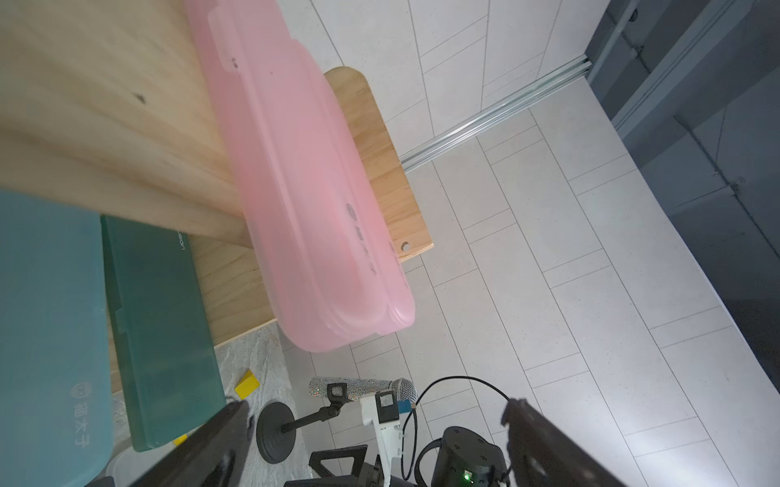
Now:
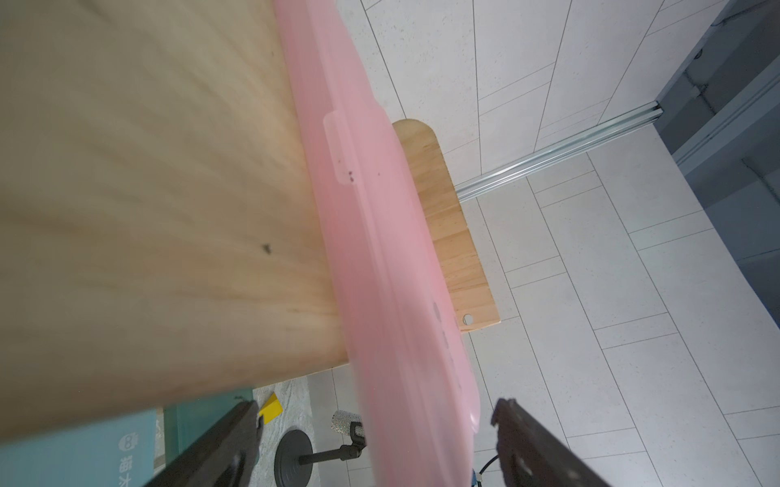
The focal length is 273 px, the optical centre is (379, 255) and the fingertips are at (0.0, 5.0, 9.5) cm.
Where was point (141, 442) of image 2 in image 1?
[96, 390]
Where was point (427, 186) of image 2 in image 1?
[362, 130]
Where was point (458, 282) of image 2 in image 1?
[395, 214]
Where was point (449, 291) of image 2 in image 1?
[385, 220]
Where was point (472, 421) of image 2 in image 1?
[397, 313]
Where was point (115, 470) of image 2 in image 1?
[70, 415]
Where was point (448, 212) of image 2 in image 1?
[382, 152]
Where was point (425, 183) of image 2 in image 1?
[360, 127]
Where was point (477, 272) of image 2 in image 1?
[410, 204]
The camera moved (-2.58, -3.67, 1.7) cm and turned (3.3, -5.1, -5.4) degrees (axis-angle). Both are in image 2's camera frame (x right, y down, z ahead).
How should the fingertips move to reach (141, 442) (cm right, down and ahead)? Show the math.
In image 1: (96, 390)
Lens distortion: small
Without the rotation = (96, 390) rotated by (-3.3, 5.1, 5.4) degrees = (125, 373)
Shift in y = 373 - 442 = -69 px
Pixels from centre = 373 - 255 = 118 px
Depth = (focal length · move down - pixels from centre · move ahead) / shift = (273 · (-3.67) - 118 · 1.7) / (-69) = (-1001.91 - 200.6) / (-69) = -1202.51 / (-69) = 17.4 cm
Right of the camera ≈ -15.2 cm
Down from the camera ≈ 11.2 cm
From the fingertips = (right, down, depth) - fingertips = (-15.2, 11.2, 17.4) - (0.0, 5.0, 9.5) = (-15.2, 6.2, 7.9) cm
If I closed now, would that point be between the fingertips? no
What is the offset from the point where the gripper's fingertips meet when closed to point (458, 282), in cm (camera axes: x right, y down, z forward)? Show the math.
In image 1: (395, 214)
Lens distortion: small, but non-square pixels can throw off triangulation
Estimated depth ≈ 21.2 cm
Right of the camera = (x - centre x) · depth / focal length = (458 - 379) · 21.2 / 273 = 6.1 cm
Down from the camera = (y - centre y) · depth / focal length = (282 - 255) · 21.2 / 273 = 2.1 cm
From the fingertips = (right, down, depth) - fingertips = (6.1, 2.1, 21.2) - (0.0, 5.0, 9.5) = (6.1, -2.9, 11.7) cm
If I closed now, would that point be between the fingertips? no
